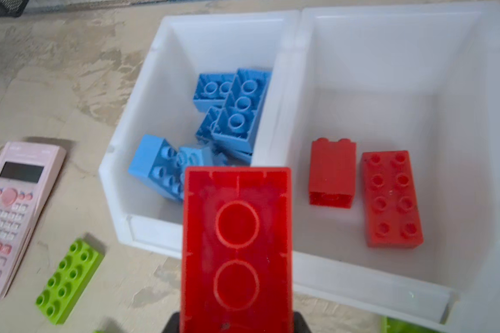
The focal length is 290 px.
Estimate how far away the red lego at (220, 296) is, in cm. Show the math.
Physical size ≈ 3.1 cm
Opposite edges: (181, 296), (292, 297)
Size in pixels = √((292 − 181)² + (297 − 296)²) = 111 px
Distance from the camera = focal length × physical size ÷ size in pixels = 290 × 3.1 ÷ 111 = 8.1 cm
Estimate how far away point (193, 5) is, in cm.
37.5
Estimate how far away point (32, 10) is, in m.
0.489
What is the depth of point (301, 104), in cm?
19.8
